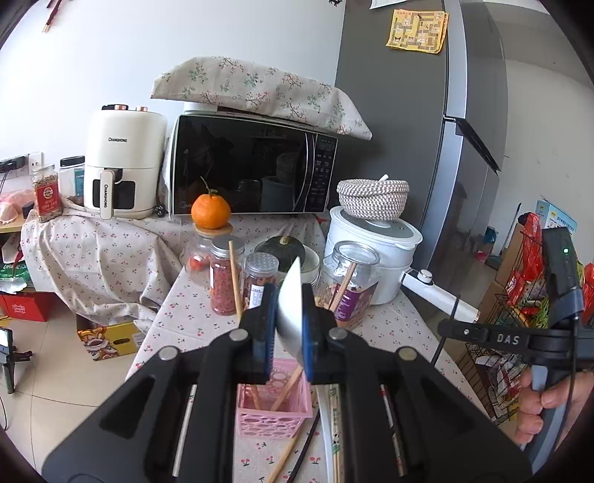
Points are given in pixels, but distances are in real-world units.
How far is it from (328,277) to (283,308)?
1.016ft

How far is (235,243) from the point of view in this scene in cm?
37.5

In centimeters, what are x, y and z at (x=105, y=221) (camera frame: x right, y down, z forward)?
(-46.4, -3.0, 44.8)

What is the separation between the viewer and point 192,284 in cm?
46.8

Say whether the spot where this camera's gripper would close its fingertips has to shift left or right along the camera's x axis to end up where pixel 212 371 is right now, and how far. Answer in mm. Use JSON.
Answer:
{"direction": "left", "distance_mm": 23}

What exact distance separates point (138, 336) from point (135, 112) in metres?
0.615

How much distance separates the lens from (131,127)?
41.3 cm

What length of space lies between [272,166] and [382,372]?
56.4cm

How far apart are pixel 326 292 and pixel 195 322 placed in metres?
0.248

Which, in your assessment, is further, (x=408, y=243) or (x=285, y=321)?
(x=408, y=243)

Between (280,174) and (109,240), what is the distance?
482 millimetres

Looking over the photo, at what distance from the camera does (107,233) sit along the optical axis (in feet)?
1.451

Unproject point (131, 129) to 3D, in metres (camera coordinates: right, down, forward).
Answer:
(-0.375, -0.249, 0.415)

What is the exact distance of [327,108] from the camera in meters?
0.545

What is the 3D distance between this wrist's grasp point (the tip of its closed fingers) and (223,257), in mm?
244

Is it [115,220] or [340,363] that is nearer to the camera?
[340,363]

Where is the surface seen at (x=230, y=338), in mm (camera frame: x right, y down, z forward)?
(-21, 39, 76)

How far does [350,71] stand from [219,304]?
966mm

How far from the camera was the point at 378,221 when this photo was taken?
0.495 m

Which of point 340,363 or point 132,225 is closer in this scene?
point 340,363

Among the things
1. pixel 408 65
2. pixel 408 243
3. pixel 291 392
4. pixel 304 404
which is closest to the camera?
pixel 304 404

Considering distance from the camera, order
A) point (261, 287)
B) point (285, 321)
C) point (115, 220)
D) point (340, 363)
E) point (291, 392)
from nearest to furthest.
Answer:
point (340, 363) → point (285, 321) → point (291, 392) → point (261, 287) → point (115, 220)

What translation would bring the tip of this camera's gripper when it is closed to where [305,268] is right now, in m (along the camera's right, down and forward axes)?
(0.041, 0.044, 0.370)

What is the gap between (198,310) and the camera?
40.1 cm

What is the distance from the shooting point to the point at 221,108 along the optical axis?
0.449 metres

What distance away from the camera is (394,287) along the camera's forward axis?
473 millimetres

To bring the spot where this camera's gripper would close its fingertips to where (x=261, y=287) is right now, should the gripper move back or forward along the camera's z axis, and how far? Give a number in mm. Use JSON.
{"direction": "forward", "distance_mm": 252}
